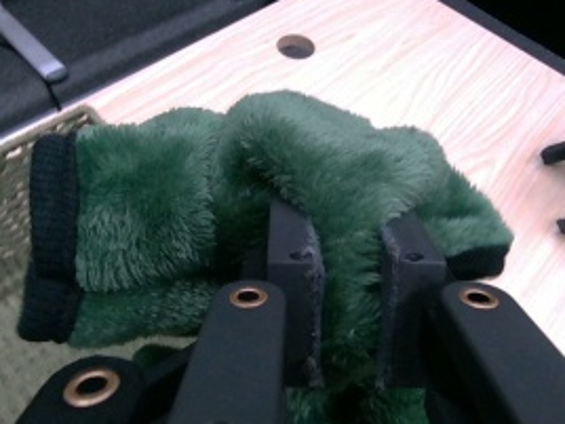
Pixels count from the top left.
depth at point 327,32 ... 23.8 in.
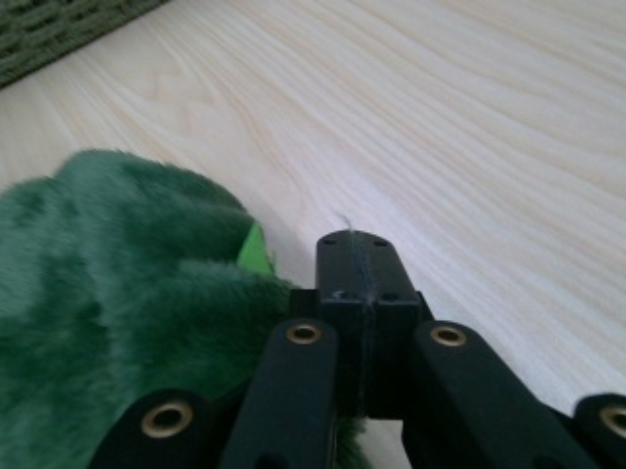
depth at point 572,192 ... 6.7 in.
